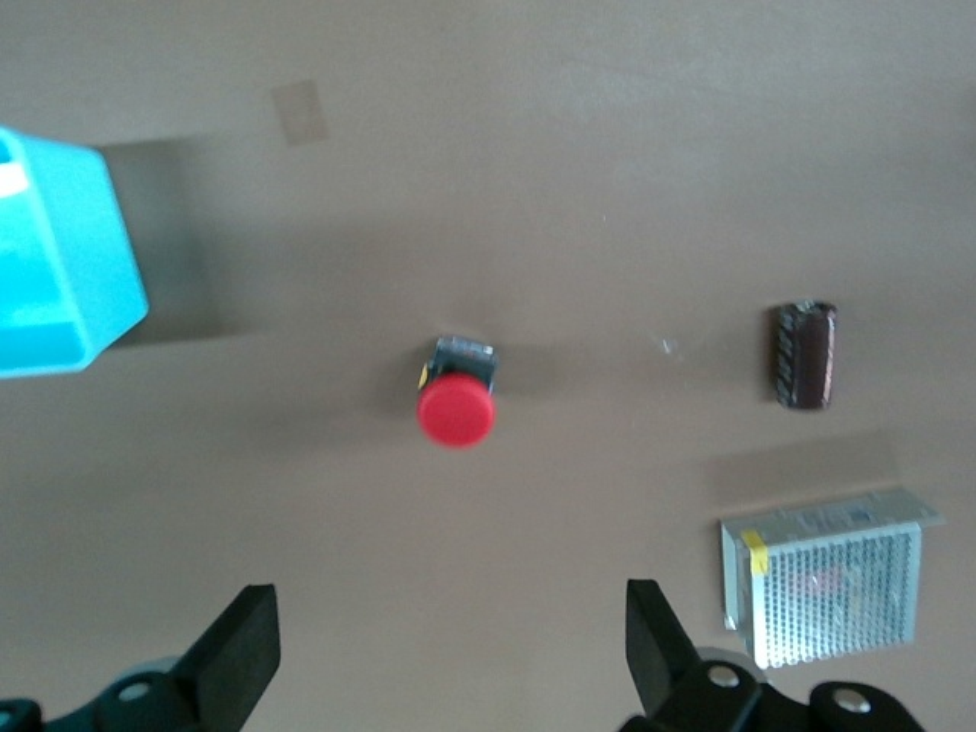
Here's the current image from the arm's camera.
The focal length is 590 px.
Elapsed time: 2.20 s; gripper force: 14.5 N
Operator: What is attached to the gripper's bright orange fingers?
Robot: The gripper's fingers are black, not orange; round metallic fasteners are attached.
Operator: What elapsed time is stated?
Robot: 2.20 s
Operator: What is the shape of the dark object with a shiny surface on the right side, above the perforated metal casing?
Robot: The object is cylindrical.
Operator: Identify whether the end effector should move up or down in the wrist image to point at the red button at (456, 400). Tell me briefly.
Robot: Up, as the camera sees it.
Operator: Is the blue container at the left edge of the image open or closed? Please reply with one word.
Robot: Open
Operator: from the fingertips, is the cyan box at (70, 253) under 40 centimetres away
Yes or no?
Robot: yes
